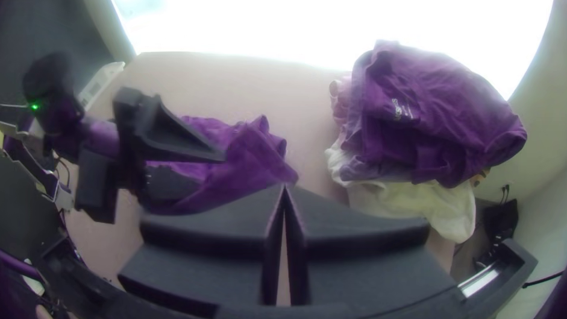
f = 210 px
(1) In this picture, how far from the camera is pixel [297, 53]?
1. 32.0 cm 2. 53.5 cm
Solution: 2
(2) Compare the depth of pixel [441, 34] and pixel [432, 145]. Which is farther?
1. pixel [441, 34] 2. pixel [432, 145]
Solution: 1
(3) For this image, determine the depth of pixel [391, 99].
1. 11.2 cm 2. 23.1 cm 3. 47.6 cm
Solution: 2
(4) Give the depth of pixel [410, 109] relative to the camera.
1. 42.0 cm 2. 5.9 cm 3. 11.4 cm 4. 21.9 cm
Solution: 4
